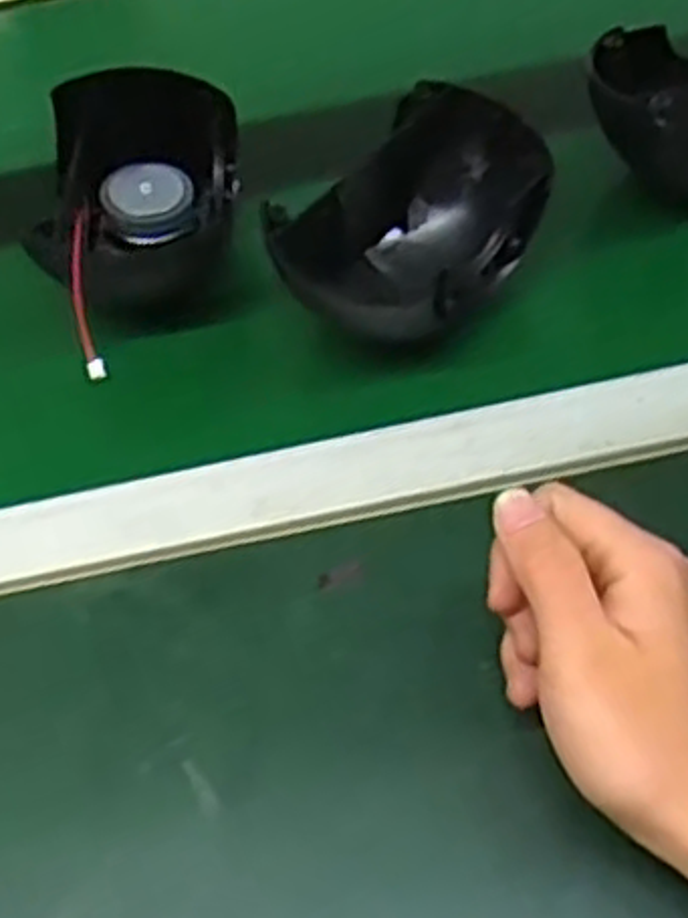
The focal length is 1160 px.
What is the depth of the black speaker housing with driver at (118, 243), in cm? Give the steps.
Opposite edges: (159, 68), (100, 382)
Real size ≈ 15.5 cm
Size in pixels = √((159 − 100)² + (382 − 68)²) = 319 px
Distance from the camera = focal length × real size / size in pixels = 1160 × 15.5 / 319 = 56.4 cm
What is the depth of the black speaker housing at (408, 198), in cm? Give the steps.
Opposite edges: (308, 309), (536, 129)
Real size ≈ 13.4 cm
Size in pixels = √((536 − 308)² + (309 − 129)²) = 290 px
Distance from the camera = focal length × real size / size in pixels = 1160 × 13.4 / 290 = 53.6 cm
